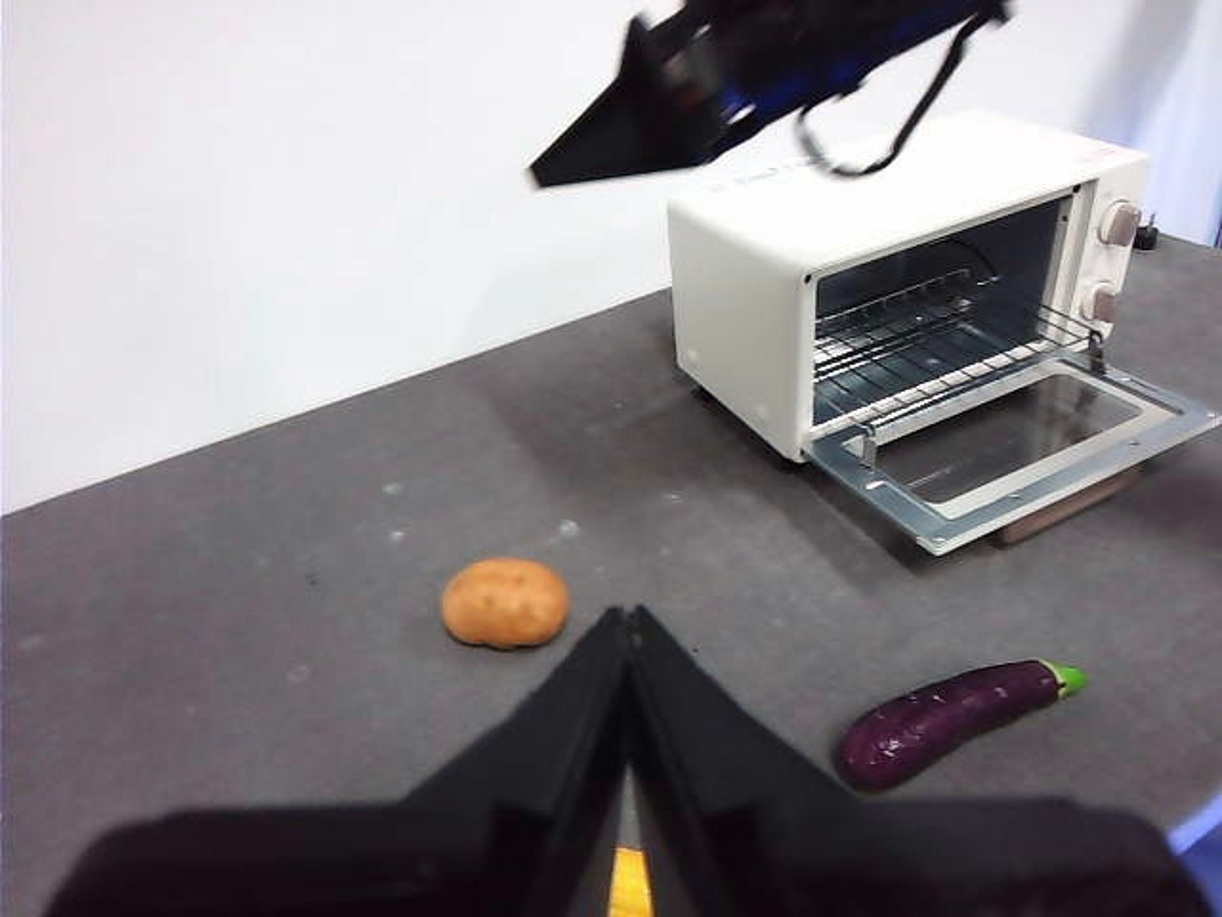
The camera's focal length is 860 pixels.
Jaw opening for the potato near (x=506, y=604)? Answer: about 6.6 centimetres
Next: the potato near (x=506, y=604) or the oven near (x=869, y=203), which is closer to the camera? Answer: the potato
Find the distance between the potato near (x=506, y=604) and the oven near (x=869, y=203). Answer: about 42.3 centimetres
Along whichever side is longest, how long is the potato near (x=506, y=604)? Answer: about 9.3 centimetres
